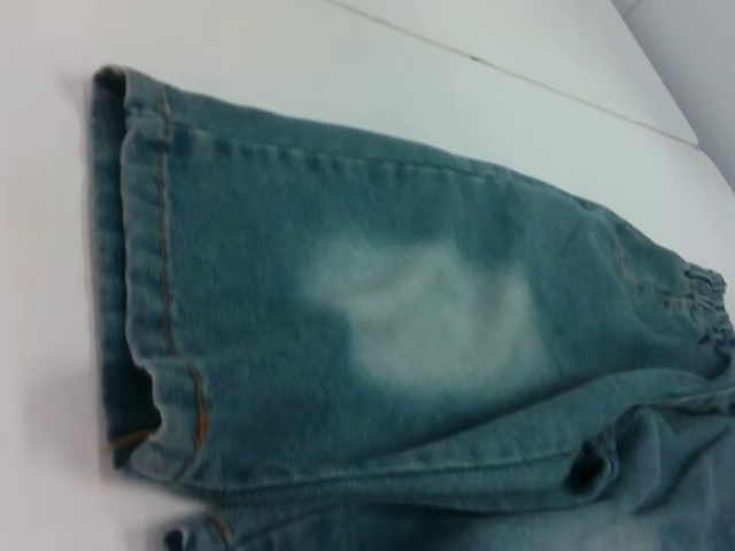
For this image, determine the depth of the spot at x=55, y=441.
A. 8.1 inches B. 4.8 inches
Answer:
A
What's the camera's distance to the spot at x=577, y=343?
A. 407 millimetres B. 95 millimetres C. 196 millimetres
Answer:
A
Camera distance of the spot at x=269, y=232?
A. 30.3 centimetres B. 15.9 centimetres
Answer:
A
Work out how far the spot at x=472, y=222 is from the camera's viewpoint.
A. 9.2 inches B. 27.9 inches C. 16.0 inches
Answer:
C
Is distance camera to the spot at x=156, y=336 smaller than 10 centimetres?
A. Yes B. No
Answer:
B
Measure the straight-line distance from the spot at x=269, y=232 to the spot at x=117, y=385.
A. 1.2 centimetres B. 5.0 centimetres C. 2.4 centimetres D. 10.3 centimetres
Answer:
D
